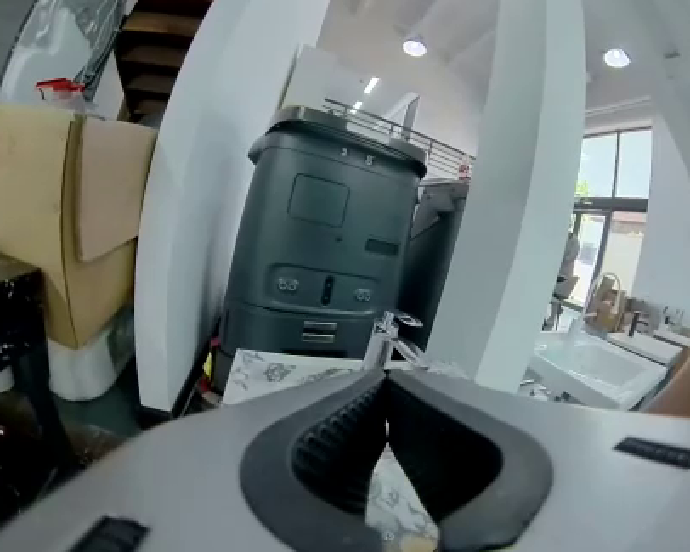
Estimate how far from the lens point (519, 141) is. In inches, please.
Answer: 19.8
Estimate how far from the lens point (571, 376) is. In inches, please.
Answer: 21.1
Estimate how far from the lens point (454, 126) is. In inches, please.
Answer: 186.5
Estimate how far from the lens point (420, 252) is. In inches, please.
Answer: 44.3
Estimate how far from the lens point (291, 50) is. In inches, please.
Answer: 48.2
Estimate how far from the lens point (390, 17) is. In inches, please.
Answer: 141.6
